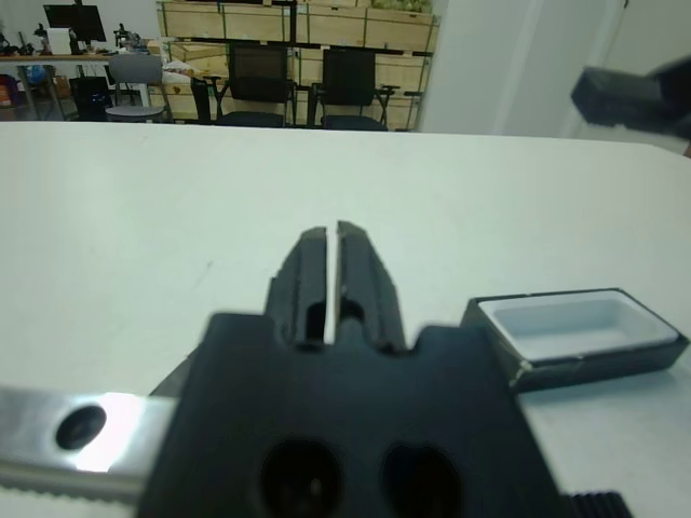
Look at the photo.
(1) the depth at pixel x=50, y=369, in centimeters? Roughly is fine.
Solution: ~15 cm
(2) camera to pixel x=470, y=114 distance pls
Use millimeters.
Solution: ~2411 mm
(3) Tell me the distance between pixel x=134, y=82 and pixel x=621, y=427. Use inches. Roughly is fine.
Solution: ~116 in
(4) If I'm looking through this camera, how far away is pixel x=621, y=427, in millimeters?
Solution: ~142 mm
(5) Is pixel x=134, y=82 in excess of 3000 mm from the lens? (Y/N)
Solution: N
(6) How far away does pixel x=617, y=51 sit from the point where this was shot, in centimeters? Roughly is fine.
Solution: ~205 cm
